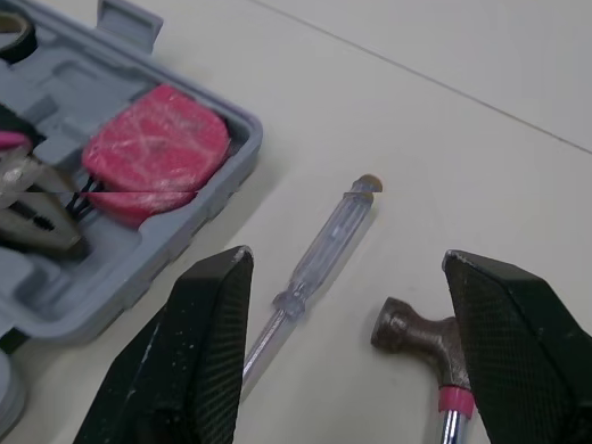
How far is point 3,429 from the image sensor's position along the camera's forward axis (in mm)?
147

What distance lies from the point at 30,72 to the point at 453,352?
250mm

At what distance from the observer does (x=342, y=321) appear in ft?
0.592

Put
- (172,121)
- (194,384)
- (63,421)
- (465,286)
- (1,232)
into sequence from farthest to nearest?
(172,121)
(1,232)
(63,421)
(465,286)
(194,384)

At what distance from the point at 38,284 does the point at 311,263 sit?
10.5 centimetres

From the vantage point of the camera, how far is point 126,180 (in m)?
0.190

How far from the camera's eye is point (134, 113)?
0.212 m

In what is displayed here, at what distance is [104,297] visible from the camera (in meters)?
0.164

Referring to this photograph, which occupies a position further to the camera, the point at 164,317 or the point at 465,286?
the point at 465,286

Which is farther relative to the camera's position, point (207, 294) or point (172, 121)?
point (172, 121)

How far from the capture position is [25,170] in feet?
0.638

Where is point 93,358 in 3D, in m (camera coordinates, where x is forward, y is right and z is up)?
(0.166, -0.074, -0.050)

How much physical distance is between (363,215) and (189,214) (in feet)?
0.255

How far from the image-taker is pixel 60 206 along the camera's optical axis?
0.611 feet

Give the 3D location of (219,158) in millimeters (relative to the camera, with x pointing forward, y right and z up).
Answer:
(198, -33, 28)

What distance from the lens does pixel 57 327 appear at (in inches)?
6.10

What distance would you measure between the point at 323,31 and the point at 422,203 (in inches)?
5.68

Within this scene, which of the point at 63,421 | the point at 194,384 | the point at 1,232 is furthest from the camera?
the point at 1,232

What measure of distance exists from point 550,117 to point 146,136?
0.226 meters

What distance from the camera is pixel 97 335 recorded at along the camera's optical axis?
0.171 m

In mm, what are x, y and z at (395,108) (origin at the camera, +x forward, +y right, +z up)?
(253, 57, 65)

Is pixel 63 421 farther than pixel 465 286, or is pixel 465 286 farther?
pixel 63 421

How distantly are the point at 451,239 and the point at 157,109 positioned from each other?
0.151 meters
